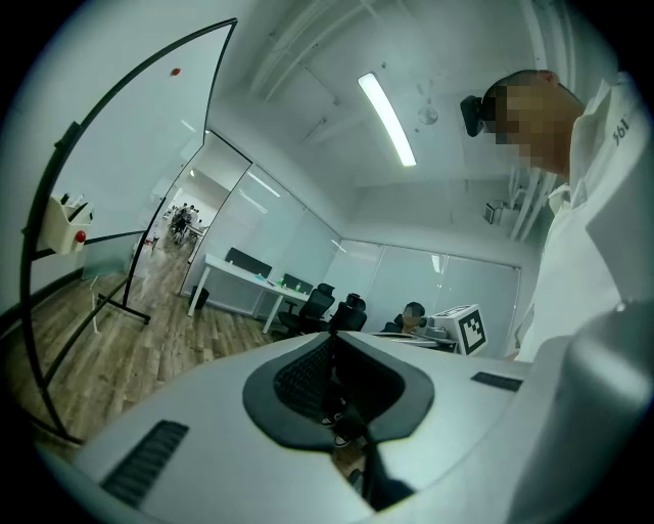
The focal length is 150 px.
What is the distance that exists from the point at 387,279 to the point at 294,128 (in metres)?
3.36

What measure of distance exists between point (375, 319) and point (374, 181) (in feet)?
9.50

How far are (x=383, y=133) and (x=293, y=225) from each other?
226.7cm

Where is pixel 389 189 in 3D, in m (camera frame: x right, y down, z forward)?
(1.451, -1.615, 3.381)

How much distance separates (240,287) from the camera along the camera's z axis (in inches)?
93.23

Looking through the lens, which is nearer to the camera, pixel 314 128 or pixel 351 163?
pixel 314 128

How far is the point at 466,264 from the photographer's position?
6.370 ft

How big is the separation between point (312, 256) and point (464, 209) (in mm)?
3122

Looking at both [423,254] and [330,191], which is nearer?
[423,254]

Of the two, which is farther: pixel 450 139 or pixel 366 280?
pixel 366 280

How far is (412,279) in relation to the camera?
2.40 meters

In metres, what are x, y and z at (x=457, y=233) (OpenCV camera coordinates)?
(2.186, -0.400, 2.174)

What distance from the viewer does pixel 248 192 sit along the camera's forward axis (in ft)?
7.29

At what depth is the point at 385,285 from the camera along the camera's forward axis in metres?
2.65

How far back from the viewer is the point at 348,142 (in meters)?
2.51

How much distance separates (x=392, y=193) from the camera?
129.60 inches

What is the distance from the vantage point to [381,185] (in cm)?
355.1
